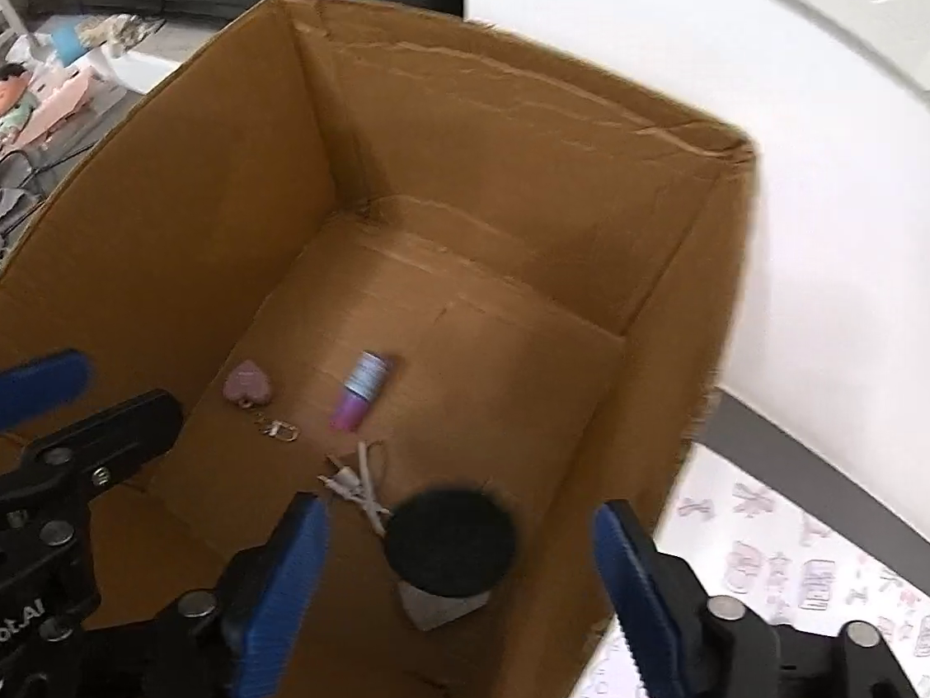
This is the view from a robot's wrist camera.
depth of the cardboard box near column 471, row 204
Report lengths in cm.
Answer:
33.5 cm
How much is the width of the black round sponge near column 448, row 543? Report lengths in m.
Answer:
0.083 m
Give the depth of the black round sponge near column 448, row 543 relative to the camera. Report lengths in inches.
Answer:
11.9 in
